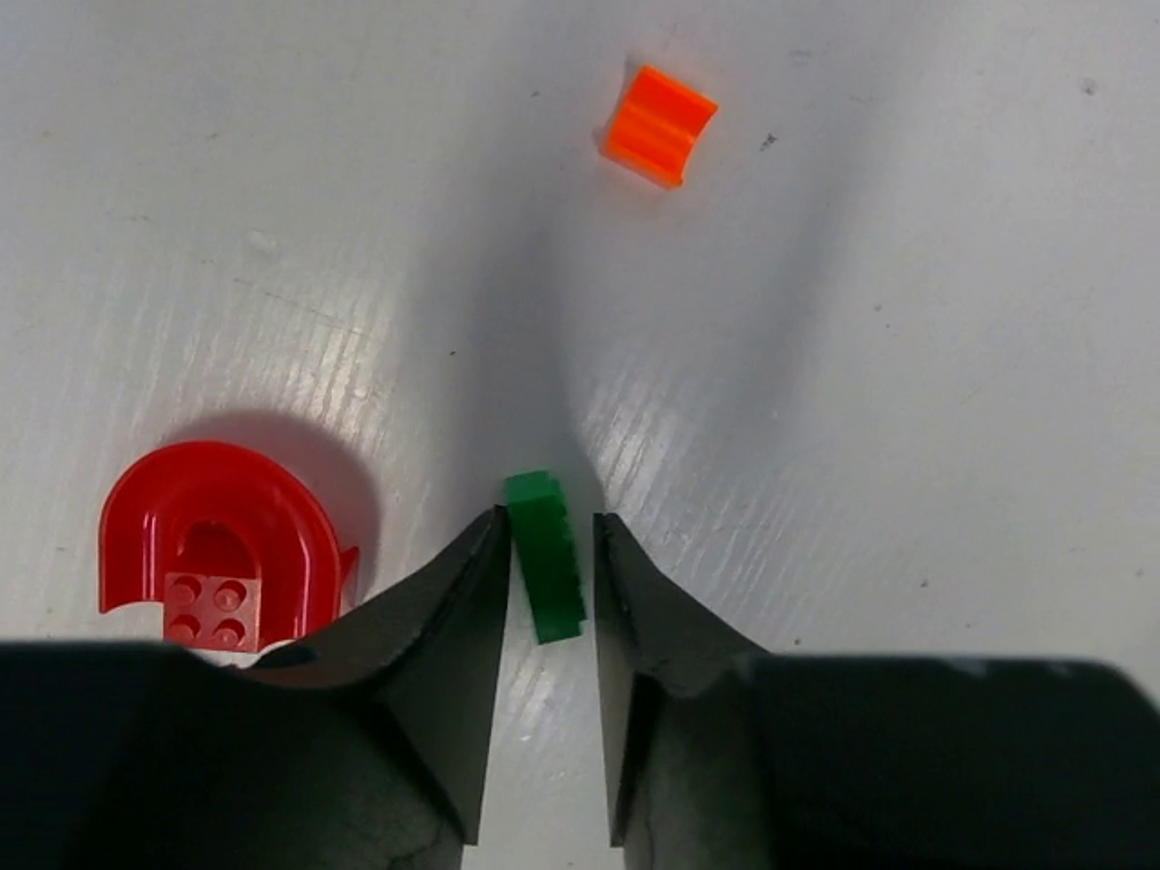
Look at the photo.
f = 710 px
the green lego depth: 6 inches
